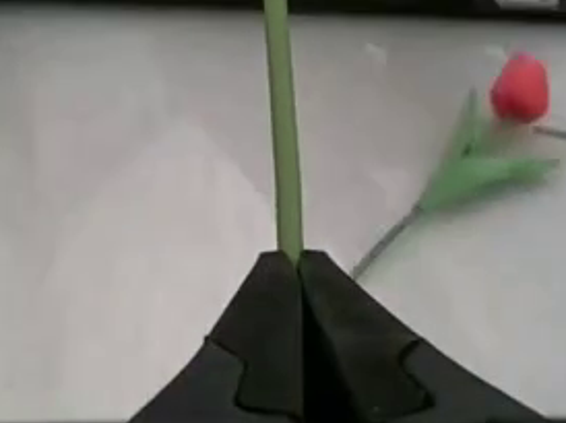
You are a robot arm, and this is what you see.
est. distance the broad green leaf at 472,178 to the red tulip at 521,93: 3.0 inches.
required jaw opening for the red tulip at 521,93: 1.3 inches.
